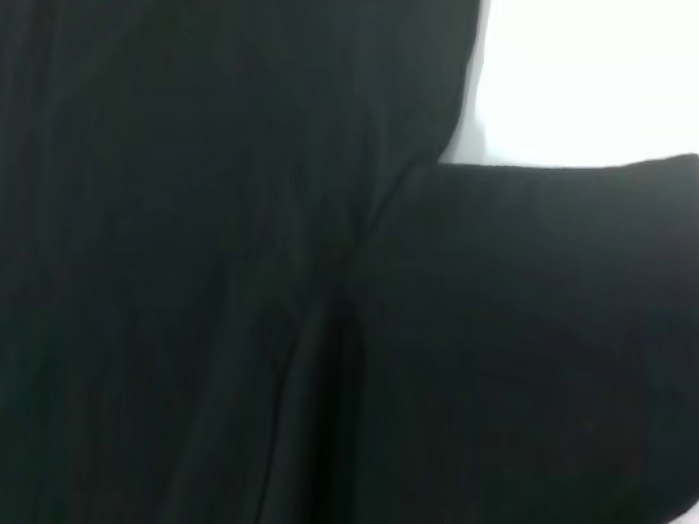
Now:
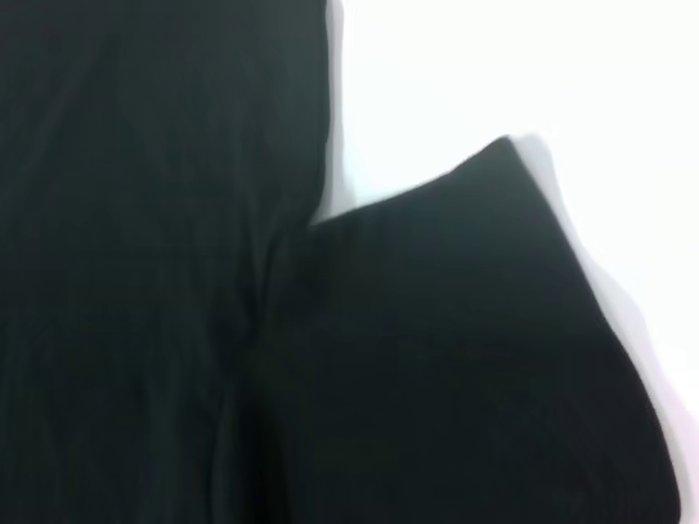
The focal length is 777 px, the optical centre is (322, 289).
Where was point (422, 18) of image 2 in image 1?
out of view
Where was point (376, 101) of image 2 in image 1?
[522, 38]
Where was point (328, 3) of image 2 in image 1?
out of view
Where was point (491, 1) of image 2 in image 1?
out of view
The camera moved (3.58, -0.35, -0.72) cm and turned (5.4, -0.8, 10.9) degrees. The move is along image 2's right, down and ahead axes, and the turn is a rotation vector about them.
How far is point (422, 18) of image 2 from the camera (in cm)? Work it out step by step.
Match in image 1: out of view, so can't triangulate
Estimated depth ≈ 26.9 cm
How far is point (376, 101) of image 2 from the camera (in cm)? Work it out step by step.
Match in image 1: (522, 38)
Lens distortion: small
Corrected for the turn = (522, 38) rotated by (-5.4, 0.8, -10.9) degrees = (485, 83)
Shift in x = 485 - 376 = 109 px
Pixels from centre = 485 - 322 = 163 px
Depth = (focal length × move right - pixels from centre × move ahead) / shift = (777 × 3.58 - 163 × (-0.72)) / 109 = (2781.66 - (-117.36)) / 109 = 2899.02 / 109 = 26.6 cm
